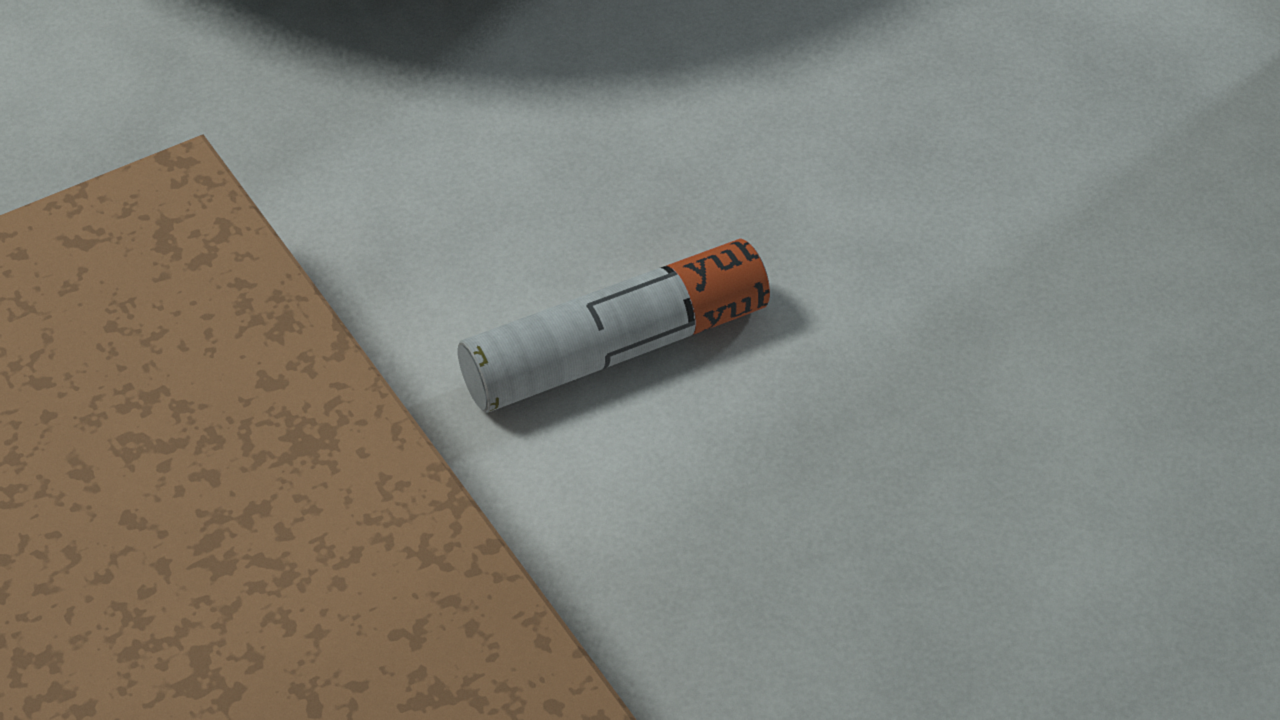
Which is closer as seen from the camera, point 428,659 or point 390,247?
point 428,659

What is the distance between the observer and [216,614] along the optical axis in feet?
0.819

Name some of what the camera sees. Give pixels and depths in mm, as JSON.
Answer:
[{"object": "battery", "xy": [613, 324], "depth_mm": 296}]

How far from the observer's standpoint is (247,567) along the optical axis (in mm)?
254

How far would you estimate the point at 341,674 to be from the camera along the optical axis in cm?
24.5

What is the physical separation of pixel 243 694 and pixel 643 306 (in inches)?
3.30

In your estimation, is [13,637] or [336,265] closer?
[13,637]

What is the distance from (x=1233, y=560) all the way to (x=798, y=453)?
0.059 m

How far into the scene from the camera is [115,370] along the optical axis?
10.78 inches

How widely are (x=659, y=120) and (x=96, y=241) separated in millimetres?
92

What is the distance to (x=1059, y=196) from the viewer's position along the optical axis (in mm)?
326

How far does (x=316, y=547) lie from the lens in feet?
0.840

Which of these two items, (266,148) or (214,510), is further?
(266,148)

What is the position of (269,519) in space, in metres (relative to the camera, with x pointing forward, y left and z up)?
(0.259, 0.044, -0.019)

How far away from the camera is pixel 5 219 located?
291 mm

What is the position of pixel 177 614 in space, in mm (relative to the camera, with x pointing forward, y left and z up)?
(250, 53, -29)

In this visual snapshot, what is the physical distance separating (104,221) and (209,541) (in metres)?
0.057

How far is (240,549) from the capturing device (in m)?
0.256
